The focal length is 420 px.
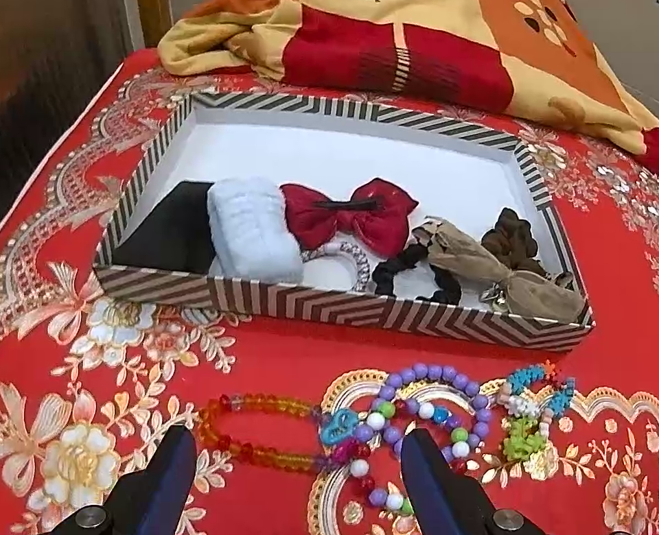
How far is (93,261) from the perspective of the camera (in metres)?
0.230

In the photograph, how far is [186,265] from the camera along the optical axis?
0.236 m

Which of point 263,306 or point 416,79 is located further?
point 416,79

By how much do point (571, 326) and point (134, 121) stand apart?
442 millimetres

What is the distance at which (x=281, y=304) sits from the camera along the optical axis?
247mm

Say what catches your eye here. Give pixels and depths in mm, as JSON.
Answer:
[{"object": "white cloth roll", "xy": [251, 238], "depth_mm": 248}, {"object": "striped box", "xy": [392, 320], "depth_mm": 250}, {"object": "red bow", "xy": [347, 217], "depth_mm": 304}]

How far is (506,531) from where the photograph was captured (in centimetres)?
6.6

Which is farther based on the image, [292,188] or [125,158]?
[125,158]

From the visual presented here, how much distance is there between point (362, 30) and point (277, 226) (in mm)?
363

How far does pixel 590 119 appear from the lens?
47.4cm

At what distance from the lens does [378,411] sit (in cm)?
21.6

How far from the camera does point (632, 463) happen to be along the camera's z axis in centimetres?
21.8

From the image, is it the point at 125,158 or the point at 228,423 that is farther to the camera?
the point at 125,158

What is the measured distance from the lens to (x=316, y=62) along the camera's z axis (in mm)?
446

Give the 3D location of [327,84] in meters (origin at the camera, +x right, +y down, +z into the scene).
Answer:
(0.000, -0.214, 0.461)

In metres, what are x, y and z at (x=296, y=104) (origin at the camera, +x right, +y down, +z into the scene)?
(-0.029, -0.156, 0.383)

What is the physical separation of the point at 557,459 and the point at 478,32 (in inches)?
20.28

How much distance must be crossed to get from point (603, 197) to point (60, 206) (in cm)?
55.8
